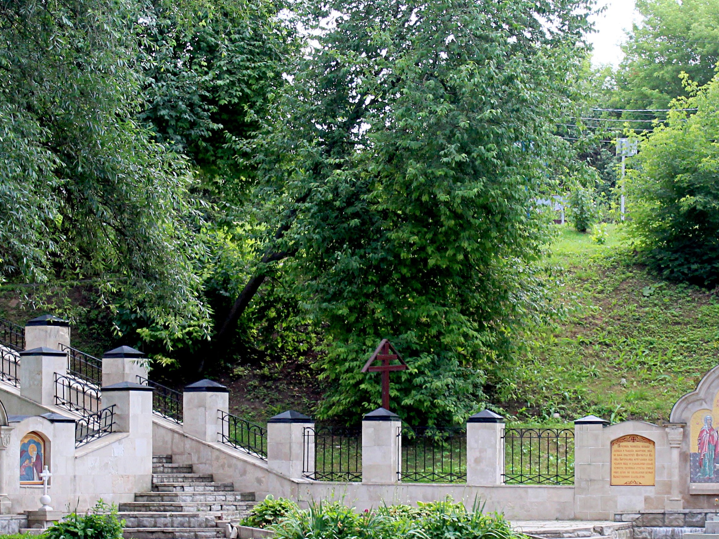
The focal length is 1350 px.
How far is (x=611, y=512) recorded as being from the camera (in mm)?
22885

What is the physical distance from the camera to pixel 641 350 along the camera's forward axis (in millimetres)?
34437

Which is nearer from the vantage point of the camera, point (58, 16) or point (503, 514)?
point (58, 16)

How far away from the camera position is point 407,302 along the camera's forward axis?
29307 millimetres

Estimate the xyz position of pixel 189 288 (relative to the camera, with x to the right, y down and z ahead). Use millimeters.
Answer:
(-2733, 323, 22065)

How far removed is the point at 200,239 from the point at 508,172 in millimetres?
6825

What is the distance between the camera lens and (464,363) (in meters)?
29.8

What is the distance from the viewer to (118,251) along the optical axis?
20.9 meters

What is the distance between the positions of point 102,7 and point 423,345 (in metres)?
12.7

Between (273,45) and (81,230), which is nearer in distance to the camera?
(81,230)

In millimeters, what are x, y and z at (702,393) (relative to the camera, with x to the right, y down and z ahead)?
(5819, 2107, 22577)

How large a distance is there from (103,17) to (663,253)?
929 inches

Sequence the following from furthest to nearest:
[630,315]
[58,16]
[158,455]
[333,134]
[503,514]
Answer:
1. [630,315]
2. [333,134]
3. [158,455]
4. [503,514]
5. [58,16]

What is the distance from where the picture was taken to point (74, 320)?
35.2 m

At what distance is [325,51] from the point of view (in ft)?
100

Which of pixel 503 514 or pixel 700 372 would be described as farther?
pixel 700 372

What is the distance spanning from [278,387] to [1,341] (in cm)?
667

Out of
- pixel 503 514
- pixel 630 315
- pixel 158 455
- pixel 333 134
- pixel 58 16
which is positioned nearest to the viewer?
pixel 58 16

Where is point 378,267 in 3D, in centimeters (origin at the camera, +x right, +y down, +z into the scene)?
(42, -4, 3008)

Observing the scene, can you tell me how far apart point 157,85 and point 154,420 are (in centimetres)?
920

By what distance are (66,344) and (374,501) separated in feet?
26.4

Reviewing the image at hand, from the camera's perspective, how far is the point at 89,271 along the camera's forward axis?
22.9 m

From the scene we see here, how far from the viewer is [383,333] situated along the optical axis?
2916 centimetres
